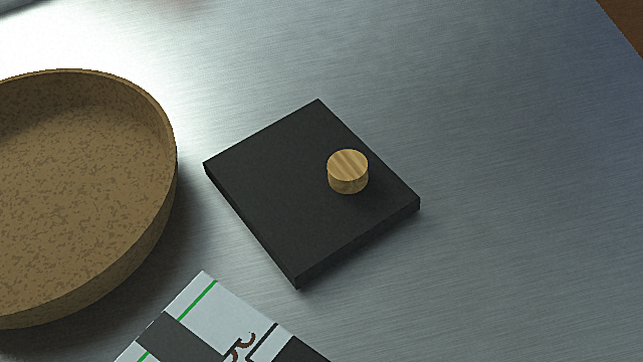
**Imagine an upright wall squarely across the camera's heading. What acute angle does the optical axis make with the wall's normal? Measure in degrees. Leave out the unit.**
52

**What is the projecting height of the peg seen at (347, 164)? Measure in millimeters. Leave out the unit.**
9

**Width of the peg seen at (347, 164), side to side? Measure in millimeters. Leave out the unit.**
17

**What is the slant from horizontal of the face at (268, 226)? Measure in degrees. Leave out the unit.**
0

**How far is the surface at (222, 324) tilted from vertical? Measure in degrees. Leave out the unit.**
90

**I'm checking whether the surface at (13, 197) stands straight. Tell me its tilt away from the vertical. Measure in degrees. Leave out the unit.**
90

